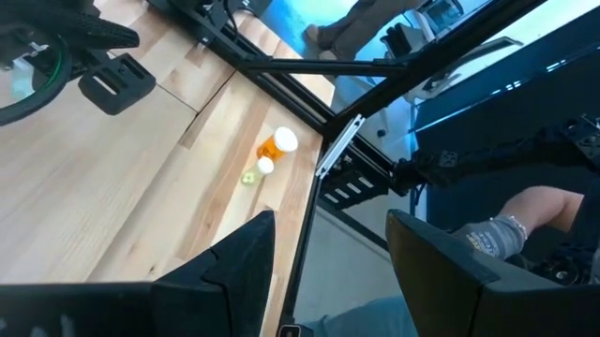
### For alignment with the white cap seen at (286, 139), would you move the gripper left or right?
Left

### Along the approach axis only, how far from the fingertips to the white cap seen at (286, 139)?
39.8cm

